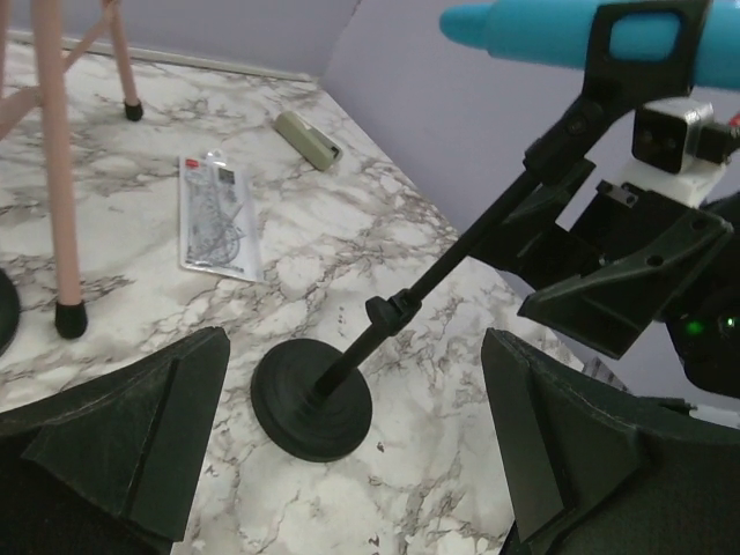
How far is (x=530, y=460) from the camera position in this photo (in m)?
0.11

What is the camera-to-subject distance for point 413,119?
0.83 metres

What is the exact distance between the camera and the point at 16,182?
371mm

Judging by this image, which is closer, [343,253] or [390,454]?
[390,454]

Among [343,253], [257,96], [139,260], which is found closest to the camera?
[139,260]

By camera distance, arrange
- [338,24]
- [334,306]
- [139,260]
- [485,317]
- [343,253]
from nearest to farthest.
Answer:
[139,260], [334,306], [343,253], [485,317], [338,24]

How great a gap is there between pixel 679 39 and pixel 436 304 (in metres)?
0.44

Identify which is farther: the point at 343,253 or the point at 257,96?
the point at 257,96

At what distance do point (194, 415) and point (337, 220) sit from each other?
1.629 ft

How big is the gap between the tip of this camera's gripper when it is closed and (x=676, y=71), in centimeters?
18.3

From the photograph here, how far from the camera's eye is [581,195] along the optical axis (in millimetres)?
699

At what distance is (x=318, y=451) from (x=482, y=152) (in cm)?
59.1

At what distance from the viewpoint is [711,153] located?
10.92 inches

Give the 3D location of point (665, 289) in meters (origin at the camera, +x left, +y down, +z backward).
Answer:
(-0.161, 0.004, -0.248)

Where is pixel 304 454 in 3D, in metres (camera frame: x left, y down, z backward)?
(0.054, 0.134, -0.352)

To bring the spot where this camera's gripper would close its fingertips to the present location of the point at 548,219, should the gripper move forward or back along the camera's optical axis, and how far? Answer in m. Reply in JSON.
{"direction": "forward", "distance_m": 0.126}

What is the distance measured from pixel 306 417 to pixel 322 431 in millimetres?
17

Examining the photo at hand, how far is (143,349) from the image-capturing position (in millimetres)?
341

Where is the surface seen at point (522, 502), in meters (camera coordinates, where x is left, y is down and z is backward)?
(-0.037, 0.054, -0.111)

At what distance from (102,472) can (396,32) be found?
0.88m

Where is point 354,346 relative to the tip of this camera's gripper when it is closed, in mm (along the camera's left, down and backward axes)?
(8, 28, -191)

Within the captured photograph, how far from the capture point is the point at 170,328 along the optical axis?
1.195 ft

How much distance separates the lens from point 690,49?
0.19 meters

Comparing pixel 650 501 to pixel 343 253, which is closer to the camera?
pixel 650 501

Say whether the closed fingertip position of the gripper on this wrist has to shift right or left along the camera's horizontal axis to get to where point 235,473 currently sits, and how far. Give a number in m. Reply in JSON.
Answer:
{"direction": "left", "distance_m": 0.092}

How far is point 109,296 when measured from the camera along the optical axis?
0.35 m
